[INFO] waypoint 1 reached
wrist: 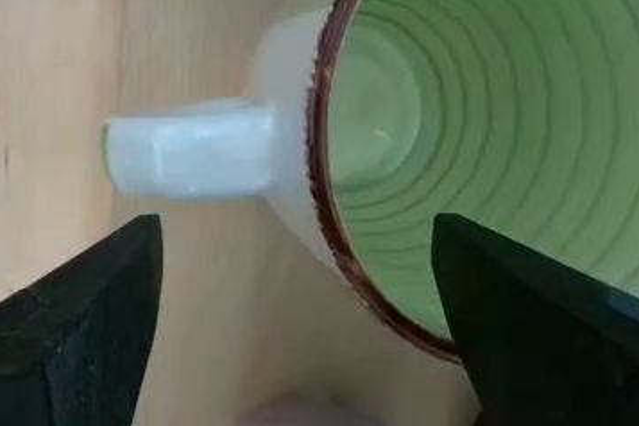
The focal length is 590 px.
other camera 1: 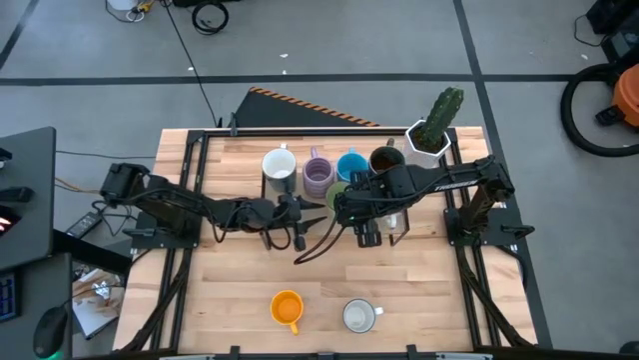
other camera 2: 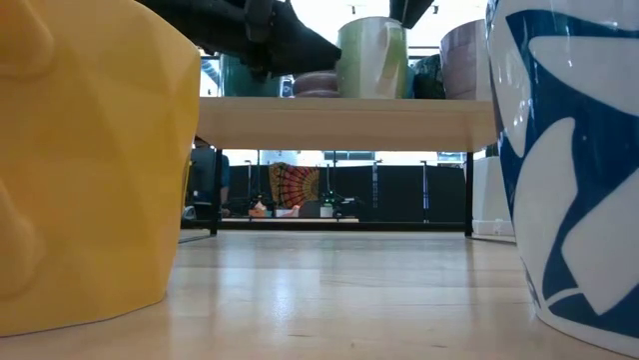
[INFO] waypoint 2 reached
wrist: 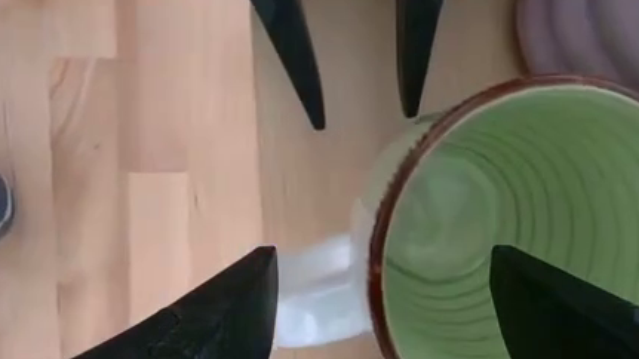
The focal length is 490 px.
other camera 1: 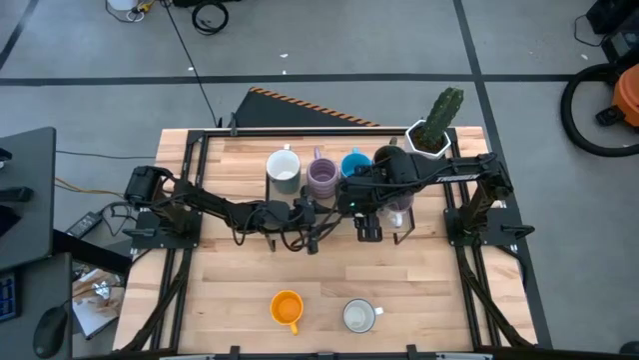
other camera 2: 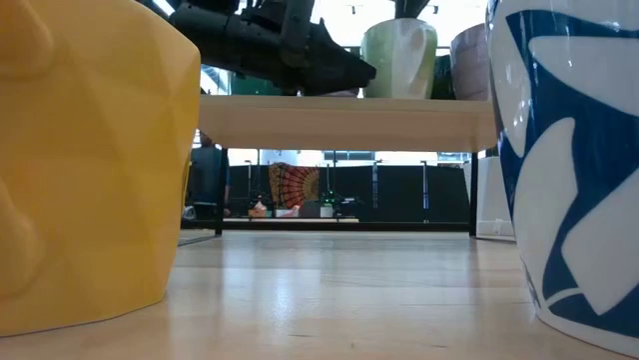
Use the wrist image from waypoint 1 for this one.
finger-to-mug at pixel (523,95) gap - 0.083 metres
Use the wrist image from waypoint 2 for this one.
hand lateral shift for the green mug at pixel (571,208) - 0.062 metres to the right
